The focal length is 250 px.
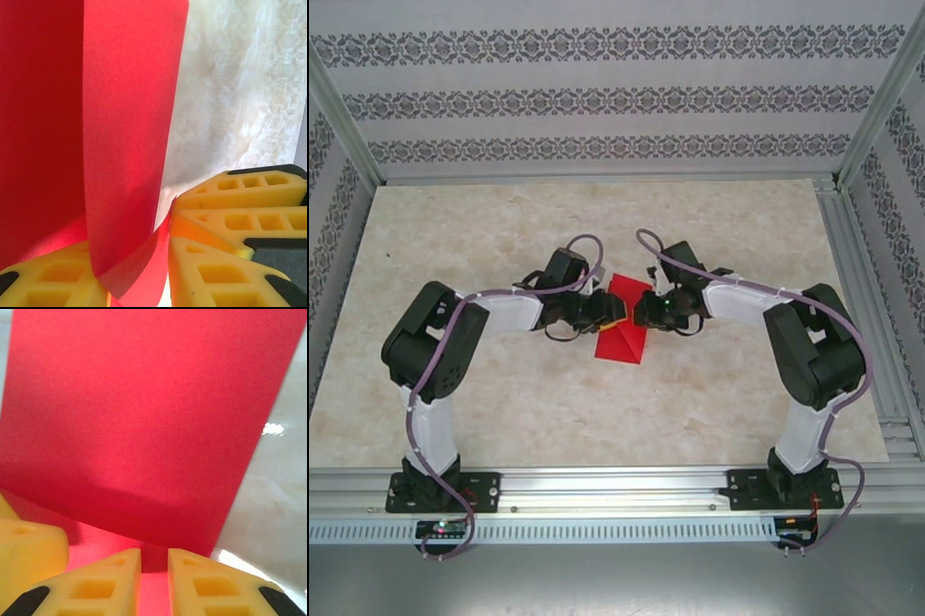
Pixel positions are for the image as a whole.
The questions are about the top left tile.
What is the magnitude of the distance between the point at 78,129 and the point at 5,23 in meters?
0.039

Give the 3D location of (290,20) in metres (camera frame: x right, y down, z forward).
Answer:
(0.151, -0.147, 0.285)

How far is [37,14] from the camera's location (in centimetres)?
7.2

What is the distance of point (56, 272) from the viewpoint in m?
0.069

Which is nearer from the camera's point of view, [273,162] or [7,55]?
[7,55]

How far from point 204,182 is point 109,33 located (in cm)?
7.5

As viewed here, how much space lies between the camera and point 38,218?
3.40 inches

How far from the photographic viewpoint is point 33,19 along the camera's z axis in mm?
72

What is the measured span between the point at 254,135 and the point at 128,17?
0.216 metres

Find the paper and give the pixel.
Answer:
[132,269]

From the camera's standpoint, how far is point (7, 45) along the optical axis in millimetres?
69

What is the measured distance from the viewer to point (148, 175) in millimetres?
115

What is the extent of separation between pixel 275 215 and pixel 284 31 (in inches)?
10.22

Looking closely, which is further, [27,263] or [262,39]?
[262,39]

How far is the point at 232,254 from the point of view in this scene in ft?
0.253

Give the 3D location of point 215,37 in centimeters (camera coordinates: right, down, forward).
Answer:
(4.0, -7.4, 16.4)

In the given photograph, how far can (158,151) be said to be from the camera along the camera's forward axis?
0.124 m

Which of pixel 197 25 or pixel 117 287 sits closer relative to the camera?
pixel 117 287
